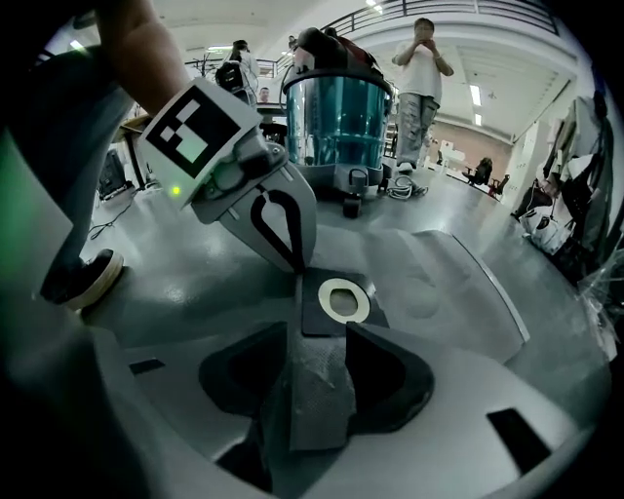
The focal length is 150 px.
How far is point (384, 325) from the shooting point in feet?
0.419

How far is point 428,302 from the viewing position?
14.9cm

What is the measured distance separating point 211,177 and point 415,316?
244 millimetres

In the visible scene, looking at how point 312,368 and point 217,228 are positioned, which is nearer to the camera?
point 312,368

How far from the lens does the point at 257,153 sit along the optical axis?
9.0 centimetres

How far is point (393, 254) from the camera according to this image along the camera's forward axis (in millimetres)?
209

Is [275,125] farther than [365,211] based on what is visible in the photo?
Yes

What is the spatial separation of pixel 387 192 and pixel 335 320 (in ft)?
1.551

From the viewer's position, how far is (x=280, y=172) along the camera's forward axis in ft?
0.436

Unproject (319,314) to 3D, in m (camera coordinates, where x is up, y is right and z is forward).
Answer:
(-0.064, 0.006, 0.137)

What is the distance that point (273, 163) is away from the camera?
0.385ft

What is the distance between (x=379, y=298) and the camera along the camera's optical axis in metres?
0.149

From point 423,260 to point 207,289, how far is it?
31.0 cm

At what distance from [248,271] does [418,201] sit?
53.5cm

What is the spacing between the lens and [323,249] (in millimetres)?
213

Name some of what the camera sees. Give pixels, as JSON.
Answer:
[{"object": "grey dust bag", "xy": [454, 284]}, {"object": "shoe", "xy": [84, 277]}, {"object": "vacuum cleaner", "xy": [341, 117]}, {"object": "white ring", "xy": [341, 300]}]

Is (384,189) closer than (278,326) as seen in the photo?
No

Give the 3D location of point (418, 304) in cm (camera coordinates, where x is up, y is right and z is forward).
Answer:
(-6.6, 12.7, 14.8)
